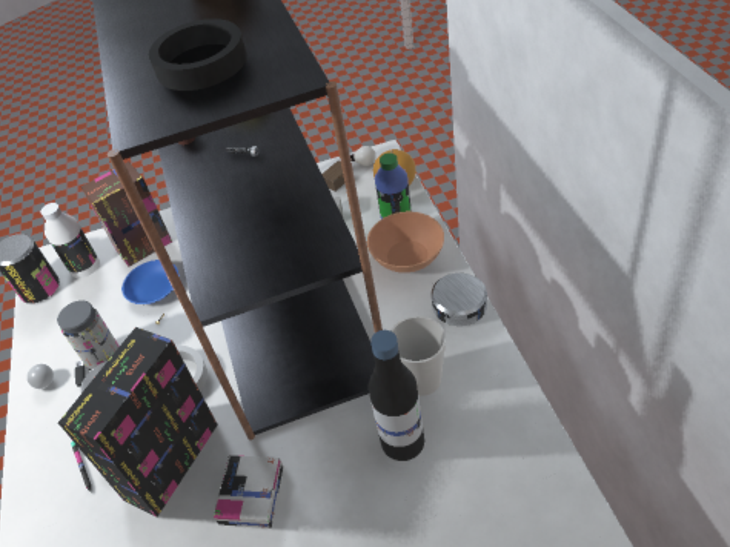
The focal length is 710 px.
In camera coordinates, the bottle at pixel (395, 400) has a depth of 3 ft.
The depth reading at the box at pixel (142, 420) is 3 ft.
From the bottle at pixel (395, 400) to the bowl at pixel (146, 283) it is 2 ft.
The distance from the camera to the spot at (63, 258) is 4 ft.
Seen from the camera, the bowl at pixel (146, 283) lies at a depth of 4 ft.
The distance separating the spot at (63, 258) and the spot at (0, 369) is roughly 4 ft.
